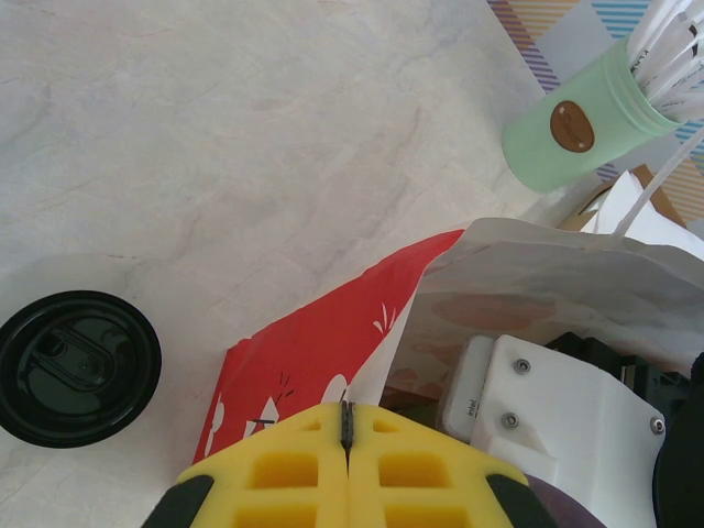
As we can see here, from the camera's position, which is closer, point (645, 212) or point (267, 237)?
point (267, 237)

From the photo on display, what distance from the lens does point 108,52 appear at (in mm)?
348

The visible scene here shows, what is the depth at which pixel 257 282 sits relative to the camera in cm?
34.9

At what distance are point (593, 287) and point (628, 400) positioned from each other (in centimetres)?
4.8

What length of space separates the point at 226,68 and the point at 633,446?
0.40 m

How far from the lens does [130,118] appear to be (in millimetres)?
340

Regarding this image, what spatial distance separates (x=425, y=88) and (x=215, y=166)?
0.902 feet

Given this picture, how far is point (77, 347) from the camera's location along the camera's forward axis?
26.6 centimetres

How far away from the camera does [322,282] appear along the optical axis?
374 millimetres

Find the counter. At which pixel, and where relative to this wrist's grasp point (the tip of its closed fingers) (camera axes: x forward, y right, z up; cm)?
[220,132], offset (27.9, -10.9, 15.0)

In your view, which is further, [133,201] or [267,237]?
[267,237]

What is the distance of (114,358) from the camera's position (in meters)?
0.27

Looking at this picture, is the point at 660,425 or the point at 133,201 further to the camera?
the point at 133,201

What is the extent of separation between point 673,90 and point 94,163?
1.619 ft

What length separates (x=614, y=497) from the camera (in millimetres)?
138

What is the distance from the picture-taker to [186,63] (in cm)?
37.5

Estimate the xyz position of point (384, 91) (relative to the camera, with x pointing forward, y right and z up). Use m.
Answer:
(0.471, 0.042, 0.190)

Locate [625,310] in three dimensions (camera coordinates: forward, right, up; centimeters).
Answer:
(18.7, 12.2, -2.0)
